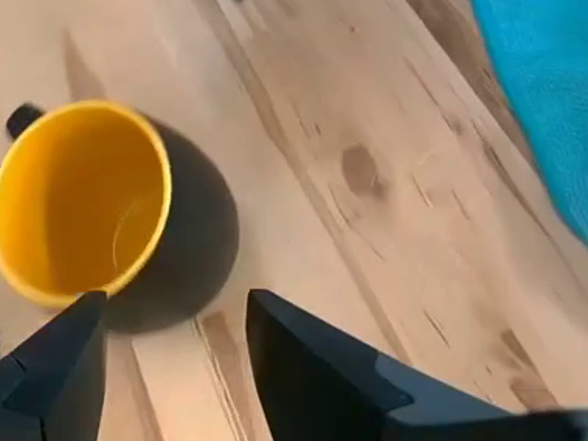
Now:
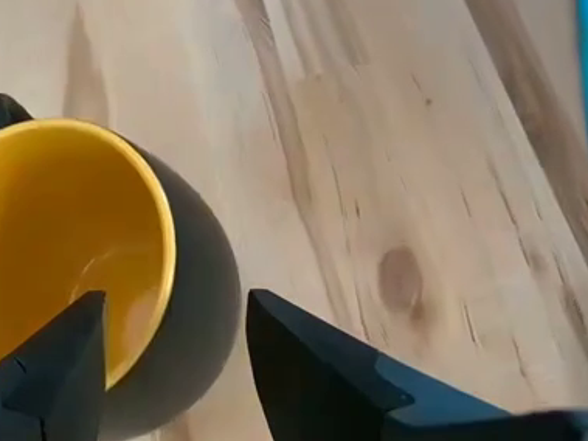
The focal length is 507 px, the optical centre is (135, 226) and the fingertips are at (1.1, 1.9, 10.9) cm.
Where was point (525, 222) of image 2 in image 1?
[444, 102]
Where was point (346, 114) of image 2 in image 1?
[292, 57]
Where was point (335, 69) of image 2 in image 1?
[278, 24]
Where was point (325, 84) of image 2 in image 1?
[272, 38]
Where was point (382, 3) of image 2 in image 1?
out of view
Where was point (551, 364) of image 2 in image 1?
[482, 199]
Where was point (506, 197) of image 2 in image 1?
[427, 88]
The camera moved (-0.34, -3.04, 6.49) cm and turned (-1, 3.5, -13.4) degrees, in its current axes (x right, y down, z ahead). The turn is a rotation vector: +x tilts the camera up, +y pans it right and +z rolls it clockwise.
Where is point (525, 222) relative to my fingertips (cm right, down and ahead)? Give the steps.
Same point in image 1: (444, 102)
Lens distortion: small
Without the rotation = (444, 102) rotated by (1, -3.5, 13.4) degrees = (424, 166)
Shift in x = 424 - 525 = -101 px
Pixels from centre = 424 - 135 = 289 px
Depth = (focal length * move right - pixels from centre * move ahead) / shift = (507 * (-0.34) - 289 * 6.49) / (-101) = (-172.38 - 1875.61) / (-101) = -2047.99 / (-101) = 20.3 cm
Right of the camera: about 15.8 cm
Down from the camera: about -0.2 cm
From the fingertips = (right, down, depth) - fingertips = (15.8, -0.2, 20.3) - (1.1, 1.9, 10.9) = (14.7, -2.1, 9.4) cm
Between the fingers? no
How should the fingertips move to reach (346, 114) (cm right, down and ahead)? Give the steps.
Same point in image 1: (292, 57)
Lens distortion: small
Without the rotation = (292, 57) rotated by (1, -3.5, 13.4) degrees = (295, 87)
Shift in x = 295 - 346 = -51 px
Pixels from centre = 295 - 135 = 160 px
Depth = (focal length * move right - pixels from centre * move ahead) / shift = (507 * (-0.34) - 160 * 6.49) / (-51) = (-172.38 - 1038.4) / (-51) = -1210.78 / (-51) = 23.7 cm
Right of the camera = (x - centre x) * depth / focal length = (346 - 135) * 23.7 / 507 = 9.9 cm
Down from the camera = (y - centre y) * depth / focal length = (114 - 226) * 23.7 / 507 = -5.2 cm
From the fingertips = (right, down, depth) - fingertips = (9.9, -5.2, 23.7) - (1.1, 1.9, 10.9) = (8.8, -7.1, 12.8) cm
Between the fingers? no
